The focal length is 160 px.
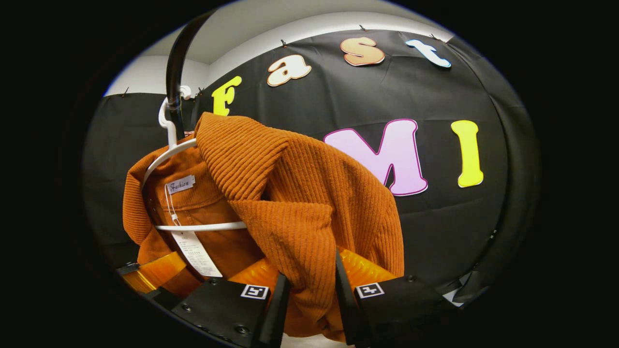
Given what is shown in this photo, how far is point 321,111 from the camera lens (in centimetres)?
53.6

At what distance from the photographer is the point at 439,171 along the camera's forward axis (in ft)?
1.339

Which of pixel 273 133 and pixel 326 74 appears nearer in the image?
pixel 273 133

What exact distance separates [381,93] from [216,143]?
0.594 meters

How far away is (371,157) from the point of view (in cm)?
49.3

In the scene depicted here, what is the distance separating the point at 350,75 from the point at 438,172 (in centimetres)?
54.4

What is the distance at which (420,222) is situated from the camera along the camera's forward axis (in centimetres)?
44.6

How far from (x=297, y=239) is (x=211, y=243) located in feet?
0.396

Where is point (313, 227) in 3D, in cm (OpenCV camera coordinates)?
(0.1, 3.6, 9.5)

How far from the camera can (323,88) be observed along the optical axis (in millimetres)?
523

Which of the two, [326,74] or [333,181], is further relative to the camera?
[326,74]

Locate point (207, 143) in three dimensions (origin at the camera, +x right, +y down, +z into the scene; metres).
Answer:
(-0.074, -0.028, 0.090)

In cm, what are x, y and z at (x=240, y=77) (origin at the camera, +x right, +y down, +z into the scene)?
(-41.1, -66.4, 63.8)

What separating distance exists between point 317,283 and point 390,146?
0.512 m

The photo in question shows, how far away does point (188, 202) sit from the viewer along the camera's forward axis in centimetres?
12.4

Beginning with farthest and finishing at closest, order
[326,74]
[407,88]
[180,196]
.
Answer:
1. [326,74]
2. [407,88]
3. [180,196]

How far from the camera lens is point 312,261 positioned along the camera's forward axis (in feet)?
0.277

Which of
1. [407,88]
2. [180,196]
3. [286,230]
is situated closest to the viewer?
[286,230]

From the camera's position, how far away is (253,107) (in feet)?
2.060

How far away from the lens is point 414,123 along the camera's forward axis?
426 mm

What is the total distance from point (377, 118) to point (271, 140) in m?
0.503

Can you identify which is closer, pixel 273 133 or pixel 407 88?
pixel 273 133

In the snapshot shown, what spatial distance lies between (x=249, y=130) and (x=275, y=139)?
23mm
